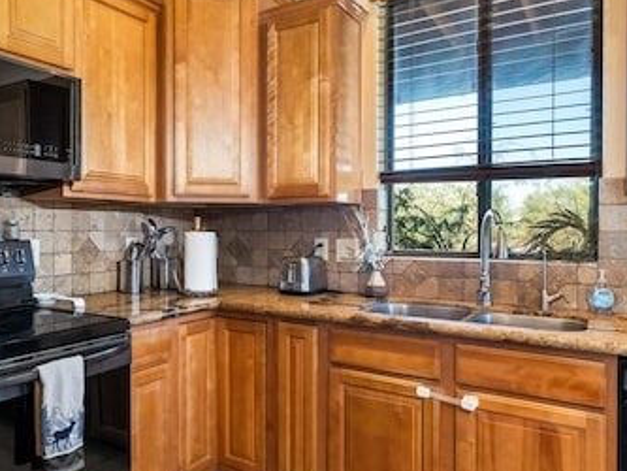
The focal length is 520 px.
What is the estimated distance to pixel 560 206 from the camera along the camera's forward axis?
246 cm

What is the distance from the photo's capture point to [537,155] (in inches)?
98.0

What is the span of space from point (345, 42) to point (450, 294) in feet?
4.21

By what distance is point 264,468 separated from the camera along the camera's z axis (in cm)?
231

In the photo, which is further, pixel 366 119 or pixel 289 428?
pixel 366 119

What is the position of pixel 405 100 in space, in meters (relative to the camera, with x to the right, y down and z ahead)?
(0.43, -0.67, 2.75)

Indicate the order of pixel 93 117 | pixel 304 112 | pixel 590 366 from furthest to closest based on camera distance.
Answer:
pixel 304 112, pixel 93 117, pixel 590 366

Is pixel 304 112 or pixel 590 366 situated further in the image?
pixel 304 112

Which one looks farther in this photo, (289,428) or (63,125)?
(289,428)

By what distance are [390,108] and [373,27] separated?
415 millimetres

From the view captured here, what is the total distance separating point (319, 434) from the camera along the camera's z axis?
221cm

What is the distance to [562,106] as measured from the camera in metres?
2.45

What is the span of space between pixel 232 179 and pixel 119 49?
79cm

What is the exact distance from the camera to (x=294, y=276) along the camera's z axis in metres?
2.61

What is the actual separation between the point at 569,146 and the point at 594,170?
0.46ft

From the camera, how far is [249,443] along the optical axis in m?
2.34

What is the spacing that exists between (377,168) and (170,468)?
5.64 ft

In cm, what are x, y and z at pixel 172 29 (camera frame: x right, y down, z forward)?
(-68, -98, 241)

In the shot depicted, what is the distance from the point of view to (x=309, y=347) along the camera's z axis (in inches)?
86.9

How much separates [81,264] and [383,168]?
5.19ft

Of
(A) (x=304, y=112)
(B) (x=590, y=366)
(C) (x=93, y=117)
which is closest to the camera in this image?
(B) (x=590, y=366)

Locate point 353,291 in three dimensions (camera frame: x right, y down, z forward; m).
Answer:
(0.18, 0.28, 2.75)

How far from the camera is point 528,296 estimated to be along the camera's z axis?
2422mm
